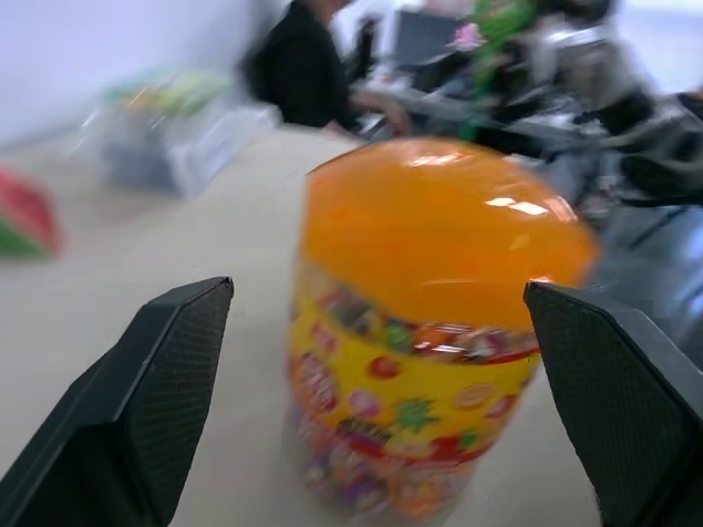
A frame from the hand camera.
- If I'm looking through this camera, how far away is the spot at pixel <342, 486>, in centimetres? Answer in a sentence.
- The spot at pixel <342, 486> has a depth from the camera of 23.3 cm.
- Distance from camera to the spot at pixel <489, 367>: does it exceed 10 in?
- nope
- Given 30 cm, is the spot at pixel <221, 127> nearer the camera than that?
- nope
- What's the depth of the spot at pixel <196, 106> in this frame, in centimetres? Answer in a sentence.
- Along the camera's viewing axis, the spot at pixel <196, 106> is 55.0 cm out.
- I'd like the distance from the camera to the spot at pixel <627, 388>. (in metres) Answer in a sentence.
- From where the picture was taken, the spot at pixel <627, 388> is about 0.066 m away.
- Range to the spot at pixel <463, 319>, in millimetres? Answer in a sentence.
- The distance from the camera to the spot at pixel <463, 319> is 152 mm.
